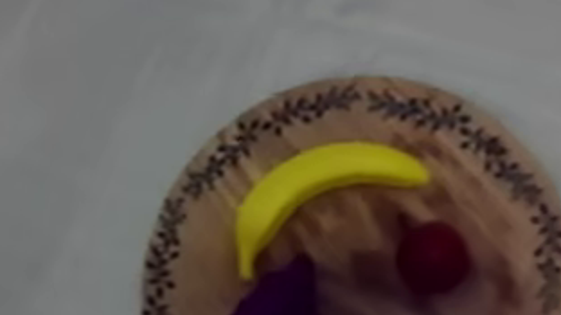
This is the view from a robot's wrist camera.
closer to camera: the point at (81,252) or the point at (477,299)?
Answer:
point at (477,299)
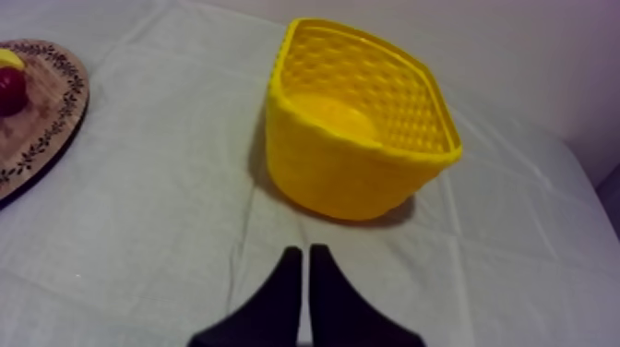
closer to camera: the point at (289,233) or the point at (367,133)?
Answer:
point at (289,233)
